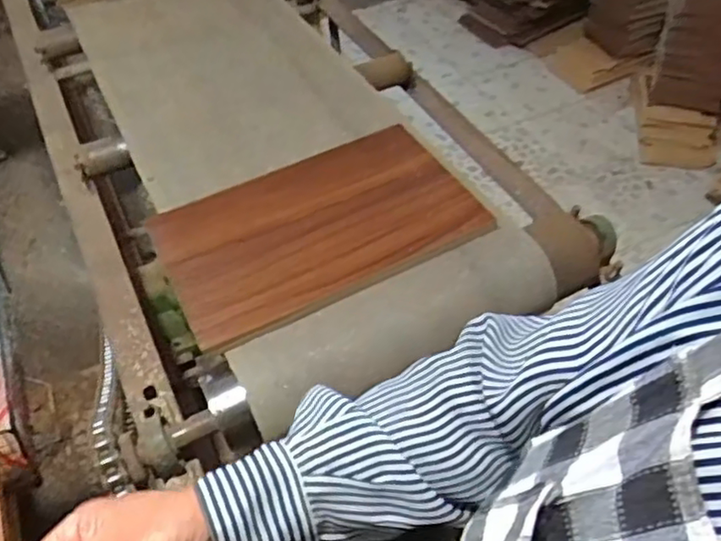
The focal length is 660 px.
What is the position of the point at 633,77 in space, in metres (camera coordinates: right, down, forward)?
(1.056, -0.747, 2.521)

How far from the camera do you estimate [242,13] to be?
1.376 m

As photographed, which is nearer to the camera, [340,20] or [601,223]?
[601,223]

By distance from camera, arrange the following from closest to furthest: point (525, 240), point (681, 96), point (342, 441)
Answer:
point (342, 441) → point (525, 240) → point (681, 96)

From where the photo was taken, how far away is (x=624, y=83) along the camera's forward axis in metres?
2.540

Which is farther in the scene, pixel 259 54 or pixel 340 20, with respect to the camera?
pixel 340 20

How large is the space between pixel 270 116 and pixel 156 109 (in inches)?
7.32

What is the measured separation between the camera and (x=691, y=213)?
77.83 inches

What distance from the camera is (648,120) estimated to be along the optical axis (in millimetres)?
2164

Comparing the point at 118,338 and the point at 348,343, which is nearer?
the point at 348,343

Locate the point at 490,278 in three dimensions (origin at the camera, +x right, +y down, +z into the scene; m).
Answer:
(0.157, 0.009, 0.790)

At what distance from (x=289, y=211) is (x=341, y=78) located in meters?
0.399

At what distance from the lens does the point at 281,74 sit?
1.154 metres

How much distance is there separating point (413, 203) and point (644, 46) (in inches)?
82.68

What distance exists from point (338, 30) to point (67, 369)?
1.045 meters

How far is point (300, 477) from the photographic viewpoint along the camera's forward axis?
15.98 inches

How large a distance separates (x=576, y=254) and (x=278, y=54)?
2.154 feet

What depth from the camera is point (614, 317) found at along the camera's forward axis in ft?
1.295

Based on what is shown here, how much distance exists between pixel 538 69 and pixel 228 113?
194.0 centimetres

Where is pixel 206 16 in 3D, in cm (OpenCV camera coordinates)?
(-32.2, -53.0, 137.7)

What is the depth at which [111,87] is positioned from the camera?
114.5 centimetres

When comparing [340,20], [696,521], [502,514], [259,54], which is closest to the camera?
[696,521]

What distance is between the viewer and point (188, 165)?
1.049 metres
